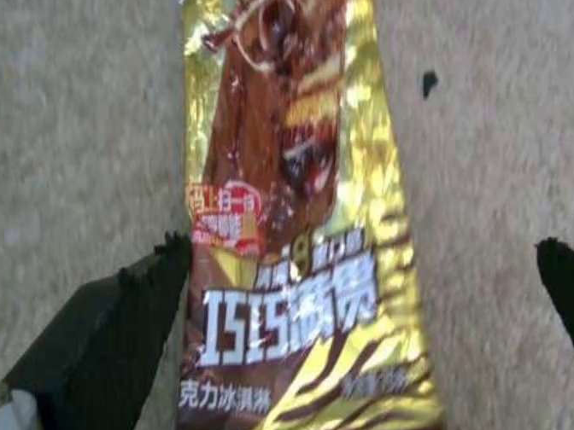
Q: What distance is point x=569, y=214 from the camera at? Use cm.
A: 15.2
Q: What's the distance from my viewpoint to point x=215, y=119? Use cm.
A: 13.9
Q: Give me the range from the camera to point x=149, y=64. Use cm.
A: 14.6
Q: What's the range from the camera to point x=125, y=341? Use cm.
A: 8.6
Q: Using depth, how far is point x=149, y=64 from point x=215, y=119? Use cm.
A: 2.8
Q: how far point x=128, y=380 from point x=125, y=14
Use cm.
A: 10.2
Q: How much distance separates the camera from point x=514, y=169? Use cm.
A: 15.4
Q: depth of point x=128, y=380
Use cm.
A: 8.7
